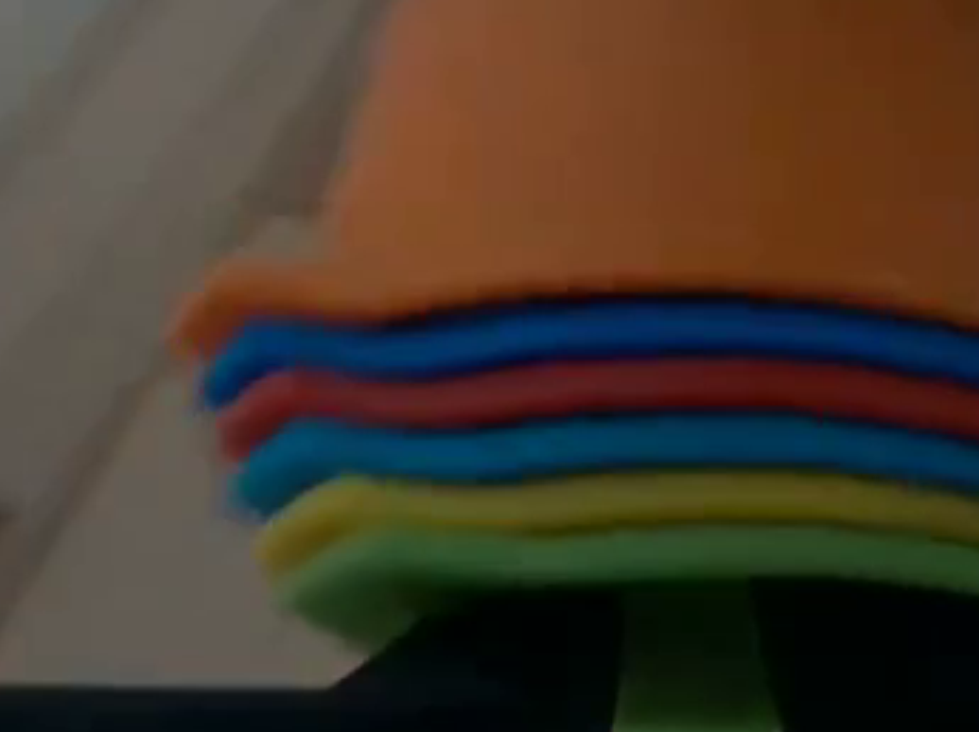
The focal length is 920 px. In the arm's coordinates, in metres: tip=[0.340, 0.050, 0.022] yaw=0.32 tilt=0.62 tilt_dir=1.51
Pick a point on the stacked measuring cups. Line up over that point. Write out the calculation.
Stacked measuring cups: at (696, 407)
Spot straight below the gripper: (703, 518)
Offset right in the picture ≈ -0.015 m
Offset up in the picture ≈ 0.005 m
Picture right, in the arm's axes = (cos(yaw), sin(yaw)) = (cos(0.32), sin(0.32)) = (0.949, 0.315)
Picture up, in the arm's axes = (-sin(yaw), cos(yaw)) = (-0.315, 0.949)
Move = offset right × picture right + offset up × picture up = -0.015 × (0.949, 0.315) + 0.005 × (-0.315, 0.949) = (-0.016, 0.000) m
New position = tip + move = (0.340, 0.050) + (-0.016, 0.000) = (0.324, 0.050) m
Distance to move = √((-0.016)² + 0.000²) = 0.016 m
Already lined up (within 0.02 m)? 0.016 < 0.02, so yes
